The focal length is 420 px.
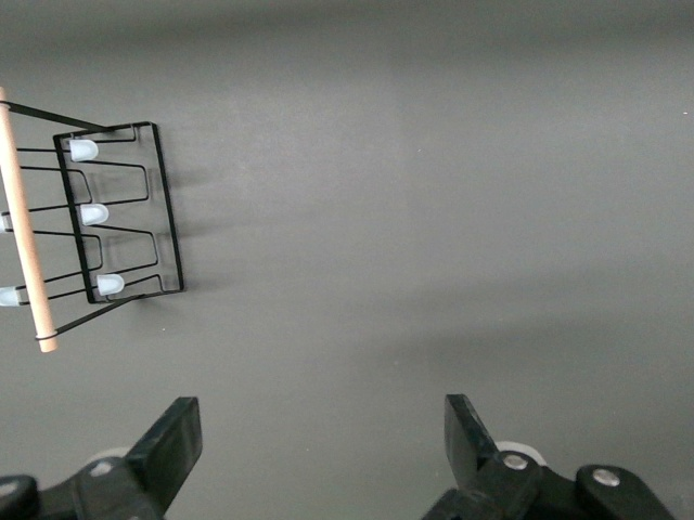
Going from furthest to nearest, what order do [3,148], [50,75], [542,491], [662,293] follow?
1. [662,293]
2. [50,75]
3. [3,148]
4. [542,491]

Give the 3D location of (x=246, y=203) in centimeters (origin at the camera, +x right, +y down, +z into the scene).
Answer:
(-13.8, -8.2, 55.8)

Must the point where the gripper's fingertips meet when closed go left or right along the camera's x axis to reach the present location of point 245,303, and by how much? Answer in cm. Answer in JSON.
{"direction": "left", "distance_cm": 13.3}

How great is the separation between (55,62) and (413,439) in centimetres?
69.7

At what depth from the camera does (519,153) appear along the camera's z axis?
0.548 m

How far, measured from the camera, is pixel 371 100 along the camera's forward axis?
1.770 feet

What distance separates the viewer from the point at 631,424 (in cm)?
59.9

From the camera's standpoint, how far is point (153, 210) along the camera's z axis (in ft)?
1.837

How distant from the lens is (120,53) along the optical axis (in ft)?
1.746

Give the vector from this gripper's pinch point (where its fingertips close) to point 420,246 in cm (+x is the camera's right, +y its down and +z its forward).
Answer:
(10.4, -8.7, 40.1)

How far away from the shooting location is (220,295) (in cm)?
57.5

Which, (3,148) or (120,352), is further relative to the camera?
(120,352)

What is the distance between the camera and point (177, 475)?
132mm

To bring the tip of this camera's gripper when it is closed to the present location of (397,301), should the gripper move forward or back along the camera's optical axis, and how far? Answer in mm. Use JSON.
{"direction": "forward", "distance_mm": 411}

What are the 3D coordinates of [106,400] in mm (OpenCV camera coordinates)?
(-348, 194, 596)

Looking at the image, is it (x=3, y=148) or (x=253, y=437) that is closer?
(x=3, y=148)

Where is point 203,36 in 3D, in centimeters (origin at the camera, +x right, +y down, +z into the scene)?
(-18.7, -29.0, 52.9)

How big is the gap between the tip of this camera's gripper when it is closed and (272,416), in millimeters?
472

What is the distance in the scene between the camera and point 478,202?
0.557m

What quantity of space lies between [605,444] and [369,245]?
0.450 m

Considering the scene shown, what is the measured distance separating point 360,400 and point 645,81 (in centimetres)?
56.5

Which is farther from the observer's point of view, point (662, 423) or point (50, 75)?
point (662, 423)

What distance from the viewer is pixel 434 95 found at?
538mm

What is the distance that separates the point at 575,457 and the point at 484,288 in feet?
0.949

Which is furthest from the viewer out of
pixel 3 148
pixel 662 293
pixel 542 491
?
pixel 662 293

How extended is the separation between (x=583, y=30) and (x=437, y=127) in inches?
8.56

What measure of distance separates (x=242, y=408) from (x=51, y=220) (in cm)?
36.7
